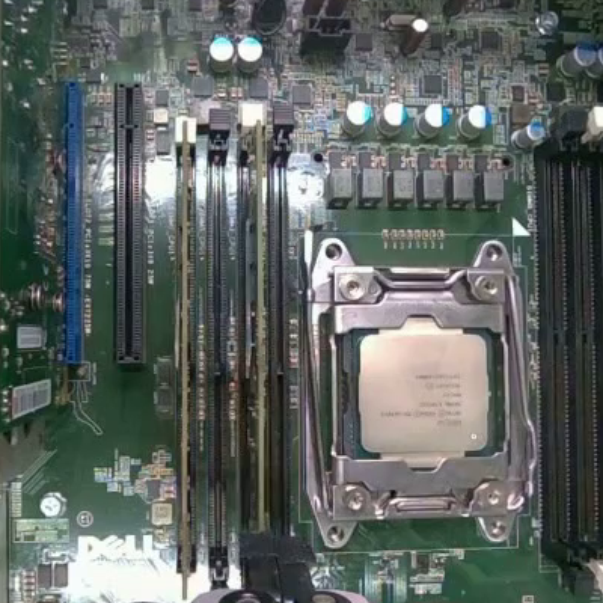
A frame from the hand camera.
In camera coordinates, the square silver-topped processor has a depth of 7.7 inches.
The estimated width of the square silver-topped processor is 1.7 inches.
